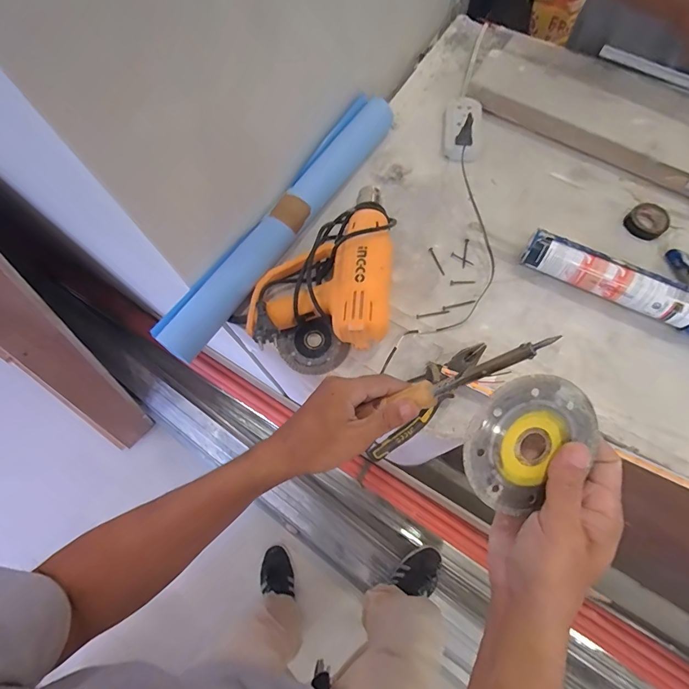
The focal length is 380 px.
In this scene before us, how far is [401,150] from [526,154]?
19.9cm

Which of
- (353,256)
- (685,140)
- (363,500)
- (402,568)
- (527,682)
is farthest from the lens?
(363,500)

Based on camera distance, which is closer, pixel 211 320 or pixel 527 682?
pixel 527 682

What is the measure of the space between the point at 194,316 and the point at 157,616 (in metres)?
0.99

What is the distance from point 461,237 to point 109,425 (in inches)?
44.89

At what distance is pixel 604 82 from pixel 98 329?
1854mm

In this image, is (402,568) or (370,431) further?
(402,568)

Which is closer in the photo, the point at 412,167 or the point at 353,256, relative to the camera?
the point at 353,256

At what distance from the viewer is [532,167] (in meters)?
0.61

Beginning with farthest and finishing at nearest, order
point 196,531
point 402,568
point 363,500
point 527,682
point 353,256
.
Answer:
point 363,500 > point 402,568 > point 353,256 > point 196,531 > point 527,682

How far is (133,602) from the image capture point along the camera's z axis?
338mm

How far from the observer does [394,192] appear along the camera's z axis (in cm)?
62.7

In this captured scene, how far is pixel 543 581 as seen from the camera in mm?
239

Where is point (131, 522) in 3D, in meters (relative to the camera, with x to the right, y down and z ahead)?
(-0.187, 0.156, 0.337)

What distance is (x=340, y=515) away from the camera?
118.8 cm

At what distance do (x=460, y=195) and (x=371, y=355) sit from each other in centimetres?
29.9

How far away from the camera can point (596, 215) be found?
581 mm

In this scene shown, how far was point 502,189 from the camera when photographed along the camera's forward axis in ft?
2.00

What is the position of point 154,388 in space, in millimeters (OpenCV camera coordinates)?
(-623, 143, 1256)

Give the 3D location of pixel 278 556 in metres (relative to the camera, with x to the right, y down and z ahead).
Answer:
(-0.202, 0.646, 1.170)

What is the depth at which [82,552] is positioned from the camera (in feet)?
1.07

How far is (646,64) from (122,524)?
0.93m

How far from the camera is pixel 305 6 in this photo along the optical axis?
0.43 meters
